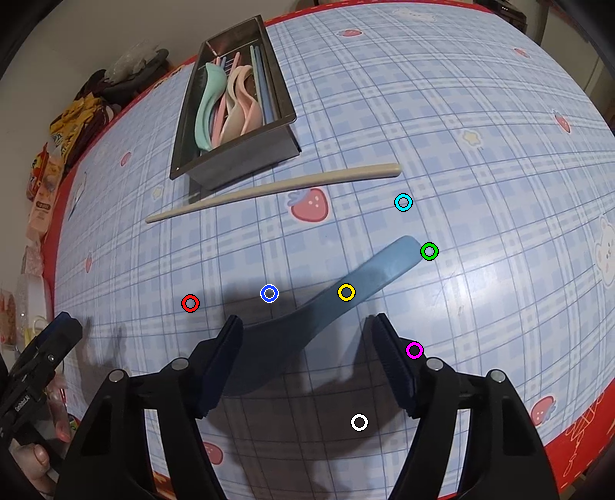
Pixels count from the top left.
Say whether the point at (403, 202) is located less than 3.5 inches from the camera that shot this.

no

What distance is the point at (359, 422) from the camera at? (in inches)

4.4 inches

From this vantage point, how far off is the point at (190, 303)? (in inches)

6.4 inches

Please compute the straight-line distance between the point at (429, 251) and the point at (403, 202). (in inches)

1.4 inches

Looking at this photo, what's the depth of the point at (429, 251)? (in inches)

4.9 inches

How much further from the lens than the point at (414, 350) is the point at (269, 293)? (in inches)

2.6 inches

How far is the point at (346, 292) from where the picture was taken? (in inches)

5.0 inches

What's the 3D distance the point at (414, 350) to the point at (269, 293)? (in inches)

3.7 inches

